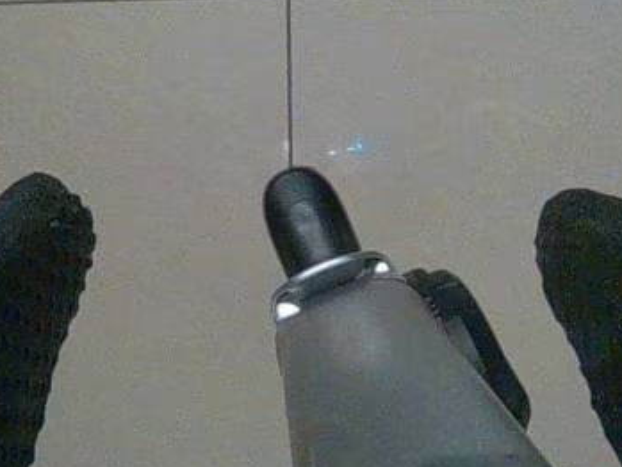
Operator: Along the viewing direction, how far away is point x=303, y=6?
Robot: The camera is 605 millimeters from point x=303, y=6.
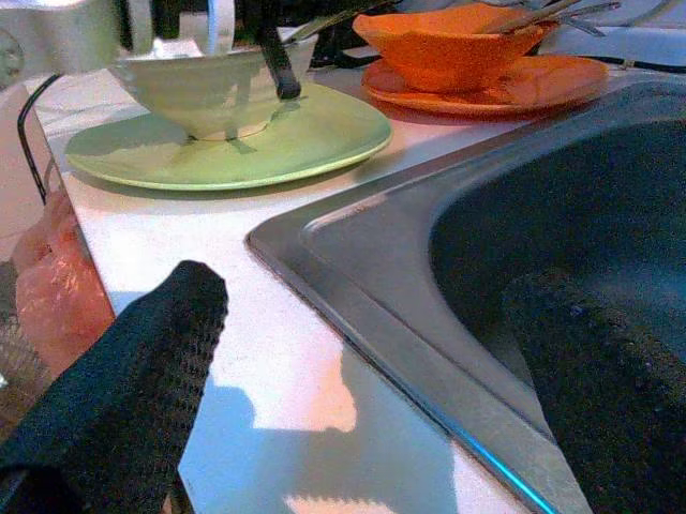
Operator: Along the viewing direction, how far away is point x=386, y=53?
Robot: The camera is 378 millimeters from point x=386, y=53.
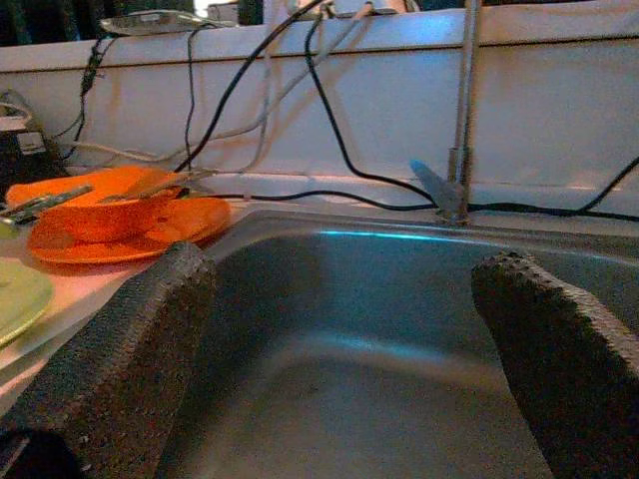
Operator: Along the viewing direction, how far away is point x=569, y=379?
Robot: The camera is 69 millimeters from point x=569, y=379.
